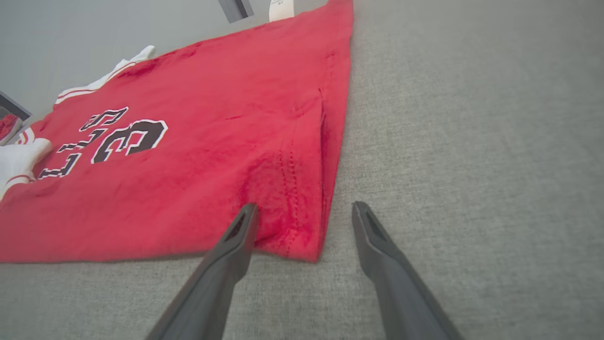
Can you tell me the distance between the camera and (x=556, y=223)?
3.05 inches

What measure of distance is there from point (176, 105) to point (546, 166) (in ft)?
0.758

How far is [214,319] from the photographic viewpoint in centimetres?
6.4

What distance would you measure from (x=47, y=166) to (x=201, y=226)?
0.210 m

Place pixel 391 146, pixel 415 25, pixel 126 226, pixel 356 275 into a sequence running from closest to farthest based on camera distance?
1. pixel 356 275
2. pixel 391 146
3. pixel 126 226
4. pixel 415 25

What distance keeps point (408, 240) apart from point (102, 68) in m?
0.991

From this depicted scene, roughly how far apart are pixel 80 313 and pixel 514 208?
0.676 ft

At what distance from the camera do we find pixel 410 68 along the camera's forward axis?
13.3cm

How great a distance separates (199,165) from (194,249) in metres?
0.048

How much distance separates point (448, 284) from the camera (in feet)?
0.256

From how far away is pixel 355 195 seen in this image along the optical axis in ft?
0.338

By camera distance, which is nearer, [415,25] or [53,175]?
[415,25]

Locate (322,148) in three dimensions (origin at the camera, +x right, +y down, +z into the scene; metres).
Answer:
(0.011, -0.020, 0.115)

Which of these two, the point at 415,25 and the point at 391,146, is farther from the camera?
the point at 415,25

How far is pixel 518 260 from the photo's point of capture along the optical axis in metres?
0.075

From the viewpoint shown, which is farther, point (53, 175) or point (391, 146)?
point (53, 175)

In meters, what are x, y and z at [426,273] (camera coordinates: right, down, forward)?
(0.044, 0.030, 0.081)

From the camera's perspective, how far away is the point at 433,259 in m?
0.083

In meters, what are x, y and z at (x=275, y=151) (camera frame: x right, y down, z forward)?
(-0.012, -0.017, 0.107)

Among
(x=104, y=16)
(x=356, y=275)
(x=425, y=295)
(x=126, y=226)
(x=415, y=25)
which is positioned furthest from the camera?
(x=104, y=16)

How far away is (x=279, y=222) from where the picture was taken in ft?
0.333

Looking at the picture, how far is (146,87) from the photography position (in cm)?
23.6

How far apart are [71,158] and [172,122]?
0.354ft
